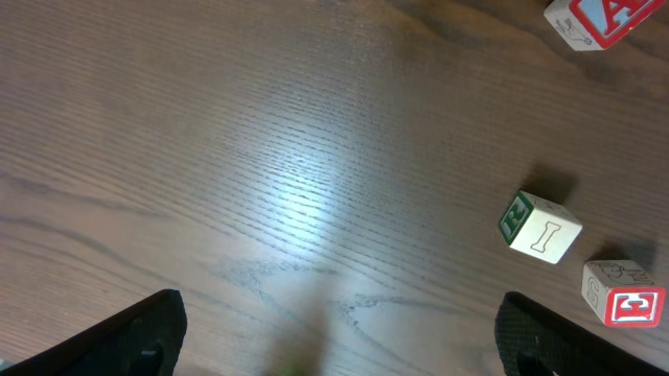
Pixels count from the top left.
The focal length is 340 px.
Comparing pixel x=266, y=358 with pixel x=538, y=149, the object at greater depth is pixel x=266, y=358.
Measured from the camera, the red block at pixel x=622, y=298 is 8.1 in away.
The distance between the camera and pixel x=457, y=178 comes out to 8.9 in.
The cream block at pixel x=541, y=227 lies at roughly 7.8 in from the camera.
The distance between the camera and pixel x=579, y=131 comes out to 8.0 in.
In this image, the depth of pixel x=454, y=61 is roughly 7.9 in.
